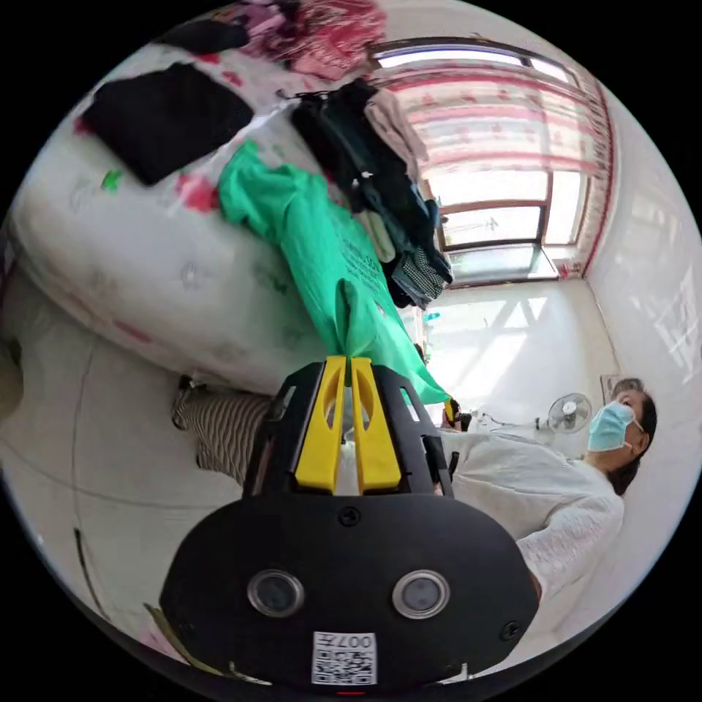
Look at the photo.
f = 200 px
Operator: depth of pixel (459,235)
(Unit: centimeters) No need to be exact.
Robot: It's 224 centimeters away.
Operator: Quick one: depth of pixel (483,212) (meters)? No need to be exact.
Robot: The depth is 1.85 meters.
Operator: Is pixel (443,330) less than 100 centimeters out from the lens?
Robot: no
